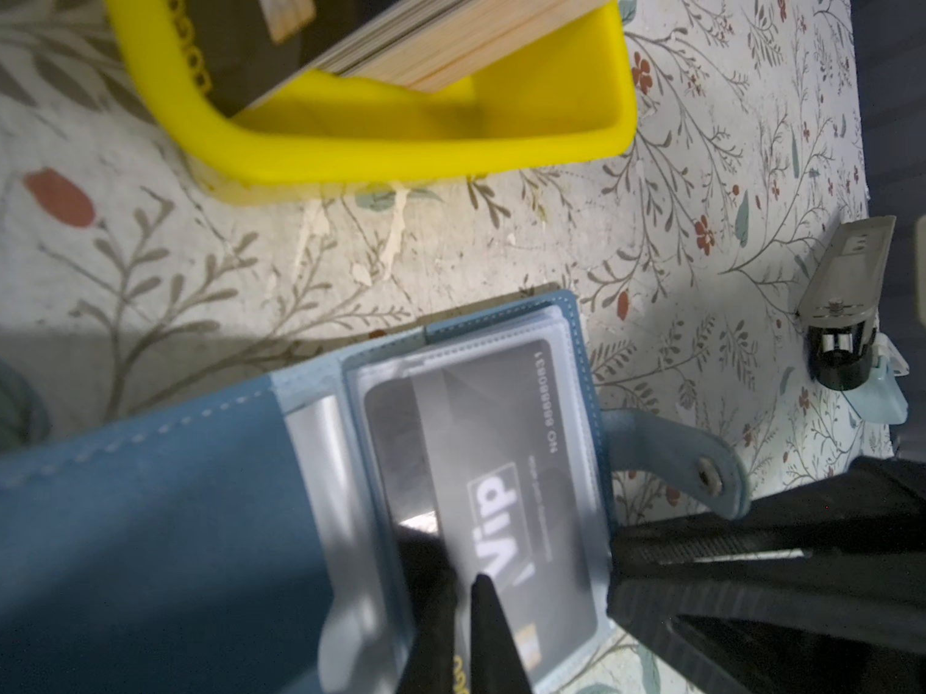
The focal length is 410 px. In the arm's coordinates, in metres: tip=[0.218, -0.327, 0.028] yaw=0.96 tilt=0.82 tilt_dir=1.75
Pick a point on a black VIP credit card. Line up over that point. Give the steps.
Black VIP credit card: pixel (466, 422)
Going straight down, the gripper lands at: (458, 597)
Gap right in the picture: about -0.001 m
Gap up in the picture: about 0.037 m
Picture right, in the arm's axes = (cos(yaw), sin(yaw)) = (cos(0.96), sin(0.96)) = (0.574, 0.819)
Picture up, in the arm's axes = (-sin(yaw), cos(yaw)) = (-0.819, 0.574)
Move = gap right * picture right + gap up * picture up = -0.001 * (0.574, 0.819) + 0.037 * (-0.819, 0.574) = (-0.031, 0.020) m
Goal = tip + move = (0.218, -0.327) + (-0.031, 0.020) = (0.187, -0.307) m
Length of the move = sqrt((-0.031)^2 + 0.020^2) = 0.037 m
Already lined up (within 0.02 m)? 0.037 >= 0.02, so no
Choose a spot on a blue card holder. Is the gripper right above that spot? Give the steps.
Blue card holder: pixel (104, 585)
Going straight down, the gripper lands at: (458, 597)
Gap right in the picture: about -0.064 m
Gap up in the picture: about 0.015 m
Picture right, in the arm's axes = (cos(yaw), sin(yaw)) = (cos(0.96), sin(0.96)) = (0.574, 0.819)
Picture up, in the arm's axes = (-sin(yaw), cos(yaw)) = (-0.819, 0.574)
Move = gap right * picture right + gap up * picture up = -0.064 * (0.574, 0.819) + 0.015 * (-0.819, 0.574) = (-0.049, -0.044) m
Goal = tip + move = (0.218, -0.327) + (-0.049, -0.044) = (0.169, -0.371) m
Length of the move = sqrt((-0.049)^2 + (-0.044)^2) = 0.066 m
Lined up (within 0.02 m)? 0.066 >= 0.02, so no
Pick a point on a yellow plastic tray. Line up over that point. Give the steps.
Yellow plastic tray: pixel (547, 108)
Going straight down, the gripper lands at: (458, 597)
Gap right in the picture: about 0.016 m
Gap up in the picture: about 0.109 m
Picture right, in the arm's axes = (cos(yaw), sin(yaw)) = (cos(0.96), sin(0.96)) = (0.574, 0.819)
Picture up, in the arm's axes = (-sin(yaw), cos(yaw)) = (-0.819, 0.574)
Move = gap right * picture right + gap up * picture up = 0.016 * (0.574, 0.819) + 0.109 * (-0.819, 0.574) = (-0.080, 0.076) m
Goal = tip + move = (0.218, -0.327) + (-0.080, 0.076) = (0.138, -0.251) m
Length of the move = sqrt((-0.080)^2 + 0.076^2) = 0.110 m
Already lined up (within 0.02 m)? 0.110 >= 0.02, so no
